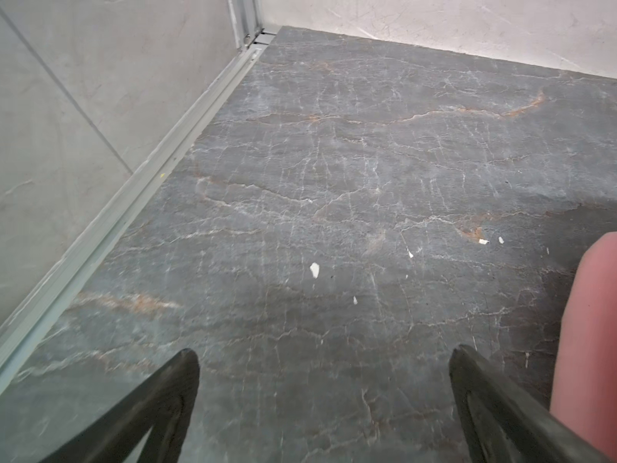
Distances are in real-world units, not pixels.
dist pixel (211, 202) to pixel (406, 322): 16.9 cm
pixel (499, 150) z distance from camera: 23.1 cm
point-to-point distance pixel (359, 393)–pixel (499, 150): 23.5 cm
range to pixel (406, 322): 16.2 cm
